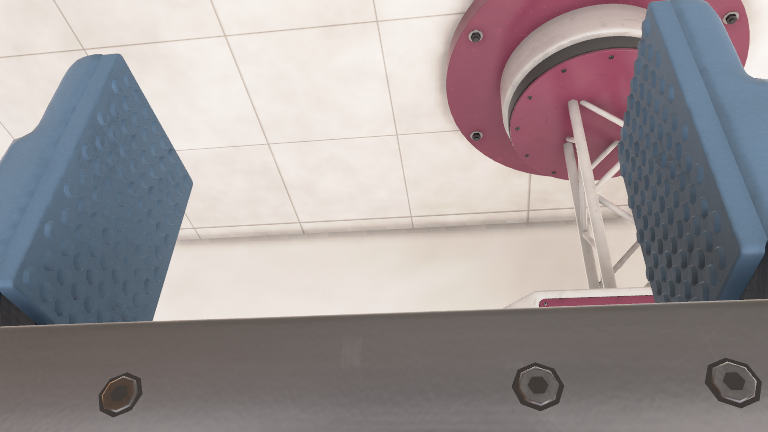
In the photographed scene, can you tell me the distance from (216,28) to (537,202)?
2.839 ft

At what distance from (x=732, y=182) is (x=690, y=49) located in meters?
0.027

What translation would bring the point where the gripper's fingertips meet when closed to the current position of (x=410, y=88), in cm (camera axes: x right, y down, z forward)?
(5.5, -24.4, 120.9)

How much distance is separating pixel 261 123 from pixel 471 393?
1.421 metres

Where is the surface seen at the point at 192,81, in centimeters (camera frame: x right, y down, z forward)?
(-40.3, -28.3, 135.0)

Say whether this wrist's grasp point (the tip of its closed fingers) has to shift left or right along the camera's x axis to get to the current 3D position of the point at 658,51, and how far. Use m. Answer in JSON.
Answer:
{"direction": "right", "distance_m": 0.044}

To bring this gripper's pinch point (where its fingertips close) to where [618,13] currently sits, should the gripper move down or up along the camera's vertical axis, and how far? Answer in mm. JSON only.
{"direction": "up", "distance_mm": 323}

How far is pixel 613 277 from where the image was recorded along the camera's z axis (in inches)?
35.76

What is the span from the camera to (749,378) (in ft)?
0.195

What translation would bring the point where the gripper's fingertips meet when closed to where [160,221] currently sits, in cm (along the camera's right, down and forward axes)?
(-4.6, 2.3, 0.4)

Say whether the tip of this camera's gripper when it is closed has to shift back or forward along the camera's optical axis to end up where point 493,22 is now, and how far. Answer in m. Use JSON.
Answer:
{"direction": "forward", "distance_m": 1.021}

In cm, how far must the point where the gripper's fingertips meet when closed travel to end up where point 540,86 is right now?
104.3

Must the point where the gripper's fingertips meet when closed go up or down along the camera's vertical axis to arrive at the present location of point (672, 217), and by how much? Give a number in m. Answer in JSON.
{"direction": "down", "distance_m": 0.022}

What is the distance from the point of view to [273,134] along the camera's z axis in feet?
4.799

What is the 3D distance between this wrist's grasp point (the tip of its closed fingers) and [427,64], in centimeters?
119.6

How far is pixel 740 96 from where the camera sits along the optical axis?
91mm

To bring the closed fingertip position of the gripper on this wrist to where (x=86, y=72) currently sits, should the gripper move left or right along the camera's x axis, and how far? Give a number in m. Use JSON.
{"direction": "left", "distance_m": 0.054}

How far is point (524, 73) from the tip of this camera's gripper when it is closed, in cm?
107.2

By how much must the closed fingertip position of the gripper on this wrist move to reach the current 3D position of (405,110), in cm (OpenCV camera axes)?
(4.6, -20.6, 125.8)

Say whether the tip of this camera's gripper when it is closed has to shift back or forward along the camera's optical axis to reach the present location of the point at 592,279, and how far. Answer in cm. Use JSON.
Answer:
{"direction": "forward", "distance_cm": 90.1}
